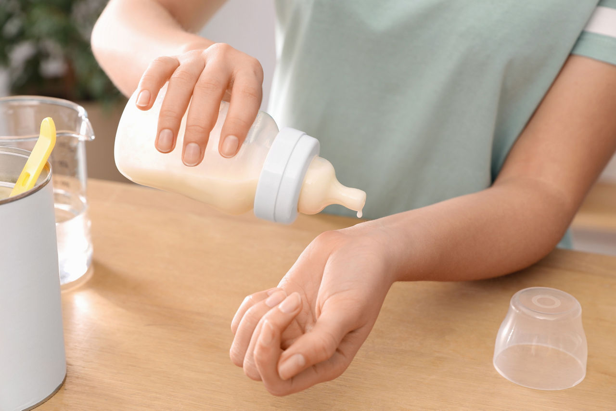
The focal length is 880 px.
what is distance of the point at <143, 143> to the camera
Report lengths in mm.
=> Approximately 568 mm.
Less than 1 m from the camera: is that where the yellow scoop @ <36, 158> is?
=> yes
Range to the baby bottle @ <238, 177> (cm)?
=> 55.9 cm from the camera.
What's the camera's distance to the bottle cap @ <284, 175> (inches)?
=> About 21.0 in from the camera.
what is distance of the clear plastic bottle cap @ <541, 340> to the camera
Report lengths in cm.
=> Estimated at 60.8 cm.
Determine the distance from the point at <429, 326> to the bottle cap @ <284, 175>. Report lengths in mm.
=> Around 189 mm, point to point.
